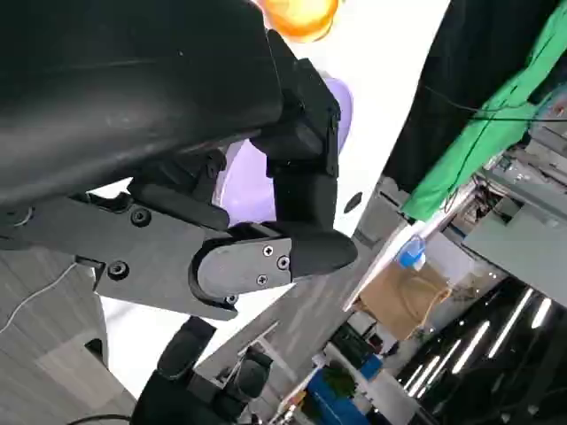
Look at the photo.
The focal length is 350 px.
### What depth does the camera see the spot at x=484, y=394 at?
approx. 3.842 meters

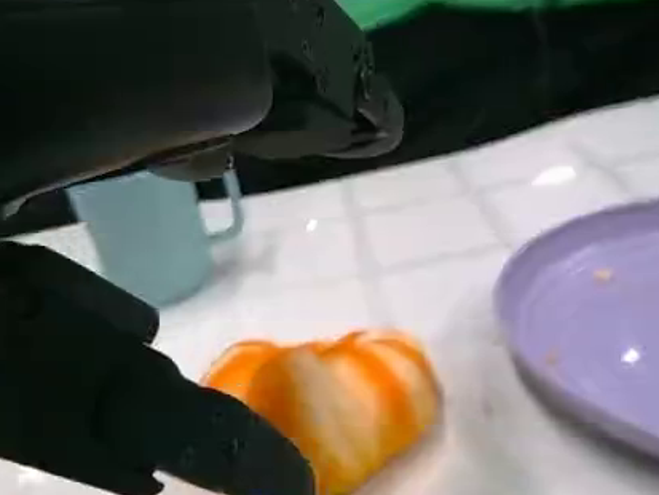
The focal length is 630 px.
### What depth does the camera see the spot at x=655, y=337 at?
approx. 0.287 meters

